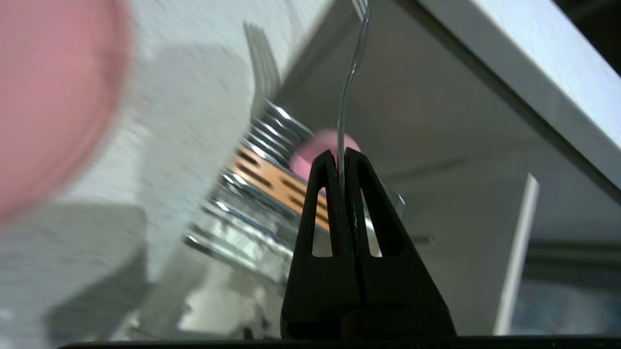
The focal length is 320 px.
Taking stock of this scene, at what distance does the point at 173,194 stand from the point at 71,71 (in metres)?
0.08

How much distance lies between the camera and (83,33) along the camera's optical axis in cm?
16.2

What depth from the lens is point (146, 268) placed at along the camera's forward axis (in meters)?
0.16

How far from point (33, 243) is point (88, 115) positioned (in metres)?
0.06

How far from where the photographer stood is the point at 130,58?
6.70 inches

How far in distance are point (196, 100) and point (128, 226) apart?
0.08 meters

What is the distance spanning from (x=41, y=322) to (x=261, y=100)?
0.525 ft

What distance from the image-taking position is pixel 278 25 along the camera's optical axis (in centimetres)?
21.9

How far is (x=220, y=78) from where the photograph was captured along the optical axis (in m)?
0.20

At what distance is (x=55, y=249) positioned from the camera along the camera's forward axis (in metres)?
0.15

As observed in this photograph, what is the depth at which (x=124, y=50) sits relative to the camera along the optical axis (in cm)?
16.7

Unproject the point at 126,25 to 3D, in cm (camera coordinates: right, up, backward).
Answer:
(-9.9, 8.2, -17.0)

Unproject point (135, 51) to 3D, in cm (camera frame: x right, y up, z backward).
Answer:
(-9.7, 7.1, -17.6)

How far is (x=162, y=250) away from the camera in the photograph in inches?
6.50

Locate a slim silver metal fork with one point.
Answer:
(345,92)
